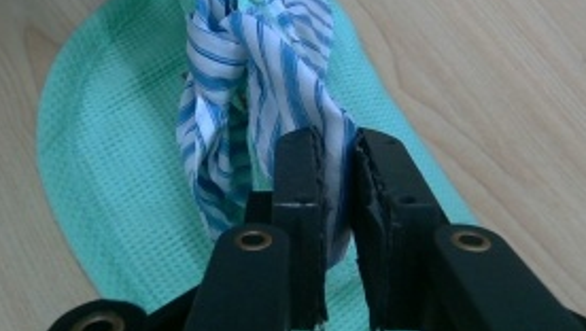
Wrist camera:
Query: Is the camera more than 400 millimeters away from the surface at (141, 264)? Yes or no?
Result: No
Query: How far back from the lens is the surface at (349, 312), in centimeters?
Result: 15.8 centimeters
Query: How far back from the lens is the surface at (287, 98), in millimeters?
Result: 92 millimeters
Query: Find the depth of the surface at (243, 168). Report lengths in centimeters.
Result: 13.0 centimeters
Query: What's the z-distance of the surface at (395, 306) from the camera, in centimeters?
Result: 7.6 centimeters
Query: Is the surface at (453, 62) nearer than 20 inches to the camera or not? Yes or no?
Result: Yes
